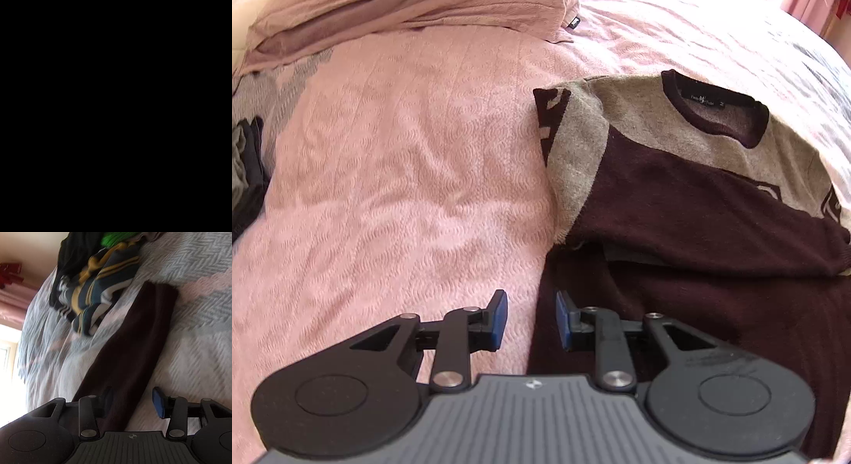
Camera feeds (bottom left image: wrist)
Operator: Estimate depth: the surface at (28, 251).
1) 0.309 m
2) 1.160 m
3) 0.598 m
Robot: 2) 1.160 m
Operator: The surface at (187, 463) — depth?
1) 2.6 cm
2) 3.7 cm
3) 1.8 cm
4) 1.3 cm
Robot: 2) 3.7 cm
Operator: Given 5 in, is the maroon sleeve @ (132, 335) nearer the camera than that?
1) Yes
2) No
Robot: 2) No
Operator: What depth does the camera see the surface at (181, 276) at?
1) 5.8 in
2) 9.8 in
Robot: 1) 5.8 in
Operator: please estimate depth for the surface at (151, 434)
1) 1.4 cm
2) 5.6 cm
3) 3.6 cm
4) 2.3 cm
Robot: 2) 5.6 cm
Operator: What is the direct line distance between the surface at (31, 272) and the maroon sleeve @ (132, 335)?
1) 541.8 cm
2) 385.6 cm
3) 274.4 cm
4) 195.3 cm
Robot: 4) 195.3 cm
